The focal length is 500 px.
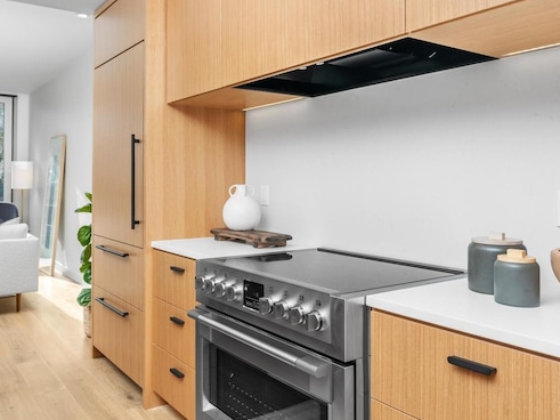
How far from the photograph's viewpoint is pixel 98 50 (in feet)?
10.5

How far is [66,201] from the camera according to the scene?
20.5 ft

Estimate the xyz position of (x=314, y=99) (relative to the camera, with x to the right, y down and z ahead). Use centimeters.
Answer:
(16, -52, 239)

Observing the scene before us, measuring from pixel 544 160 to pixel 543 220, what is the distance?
181mm

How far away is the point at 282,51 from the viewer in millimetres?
1820

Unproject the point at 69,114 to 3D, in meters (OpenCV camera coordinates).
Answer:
(-2.65, -1.20, 6.19)

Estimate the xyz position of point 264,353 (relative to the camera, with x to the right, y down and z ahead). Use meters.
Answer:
(-0.05, 0.47, 1.66)

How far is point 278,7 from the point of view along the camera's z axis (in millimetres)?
1835

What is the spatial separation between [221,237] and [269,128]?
64cm

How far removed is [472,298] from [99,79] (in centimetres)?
271

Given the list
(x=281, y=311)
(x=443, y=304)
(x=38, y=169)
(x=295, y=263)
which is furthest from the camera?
(x=38, y=169)

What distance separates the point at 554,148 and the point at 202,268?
4.23ft

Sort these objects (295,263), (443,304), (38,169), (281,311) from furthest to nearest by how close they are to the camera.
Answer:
(38,169) > (295,263) > (281,311) > (443,304)

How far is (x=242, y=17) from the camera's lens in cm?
202

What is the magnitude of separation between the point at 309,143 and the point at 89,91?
3.89 metres

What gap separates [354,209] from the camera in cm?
219

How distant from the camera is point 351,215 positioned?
220cm

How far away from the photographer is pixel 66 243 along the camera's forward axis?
6284mm

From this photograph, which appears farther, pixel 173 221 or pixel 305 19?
pixel 173 221

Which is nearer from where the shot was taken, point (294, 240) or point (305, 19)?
point (305, 19)

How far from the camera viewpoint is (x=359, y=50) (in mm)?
1552

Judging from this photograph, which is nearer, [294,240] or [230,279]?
[230,279]

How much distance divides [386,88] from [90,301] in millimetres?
2720
